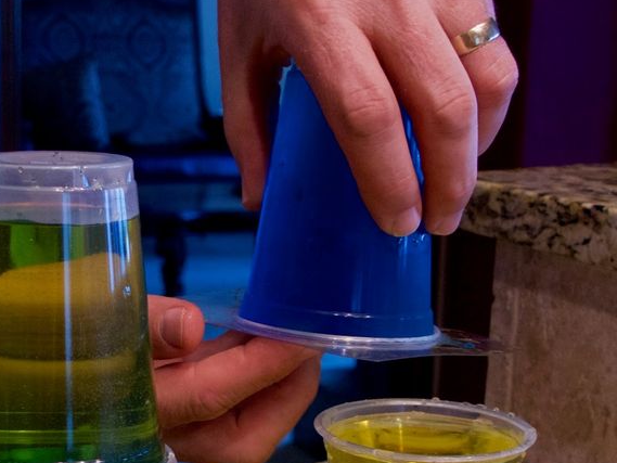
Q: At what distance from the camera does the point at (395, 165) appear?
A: ~64.5 centimetres
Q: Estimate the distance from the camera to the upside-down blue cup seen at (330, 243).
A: ~67.8 centimetres
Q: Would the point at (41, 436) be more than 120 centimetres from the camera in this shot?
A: no
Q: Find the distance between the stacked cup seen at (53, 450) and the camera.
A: ~55.2 centimetres
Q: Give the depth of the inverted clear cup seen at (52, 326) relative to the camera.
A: ~55.0 centimetres
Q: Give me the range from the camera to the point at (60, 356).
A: ~55.1 centimetres
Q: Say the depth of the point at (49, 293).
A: ~55.0 centimetres
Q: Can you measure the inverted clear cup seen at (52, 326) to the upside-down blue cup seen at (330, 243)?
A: ~16.4 centimetres
